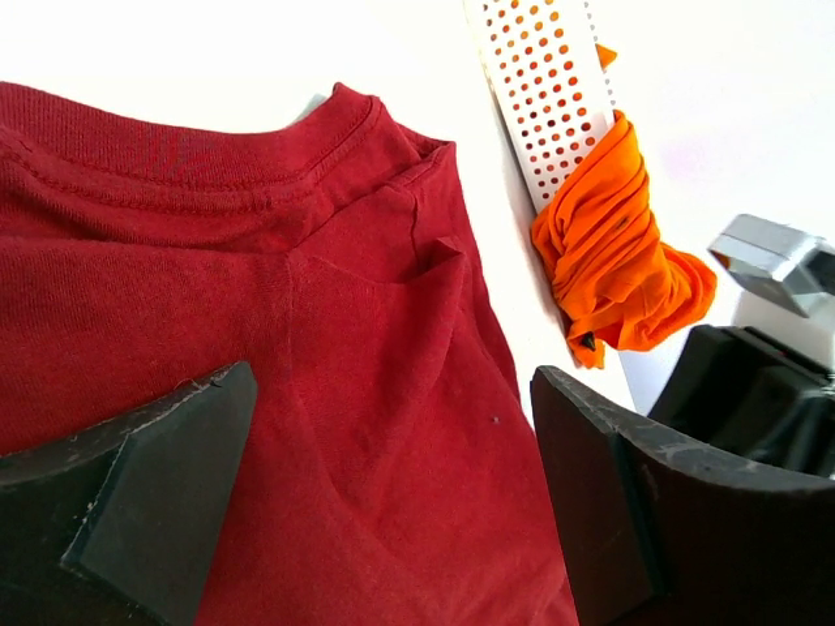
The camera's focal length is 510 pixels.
Q: Moving forward 0.4m, would the gripper's fingertips go farther than the basket at (548,80)?
A) Yes B) No
A: A
Q: The basket at (548,80) is where the dark red t-shirt at (261,327) has to end up. Which way does it move, left or right?
A) right B) left
A: A
Q: Which sideways move, left or right, gets the gripper away from the orange t-shirt at (613,248)?
A) left B) right
A: A
Q: Image-space vertical direction needed to move the dark red t-shirt at (261,327) onto the basket at (548,80): up or down?
A) down B) up
A: B
Q: The orange t-shirt at (613,248) is staying where it is; to get the dark red t-shirt at (261,327) there, must it go farther from the camera or closer to it?
A) closer B) farther
A: B
Q: Ignoring horizontal offset, is the orange t-shirt at (613,248) down or up from the basket at (548,80) in the frame?
A) down B) up
A: A
